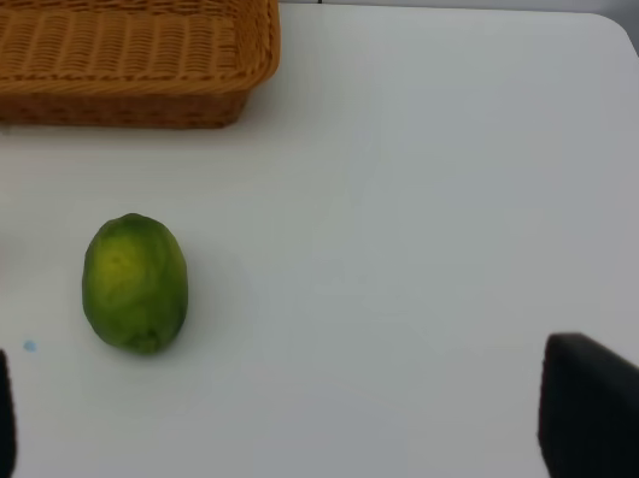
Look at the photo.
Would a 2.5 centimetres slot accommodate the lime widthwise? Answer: No
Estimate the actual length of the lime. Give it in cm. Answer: Roughly 8.0 centimetres
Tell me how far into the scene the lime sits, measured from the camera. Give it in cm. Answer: Roughly 38.5 centimetres
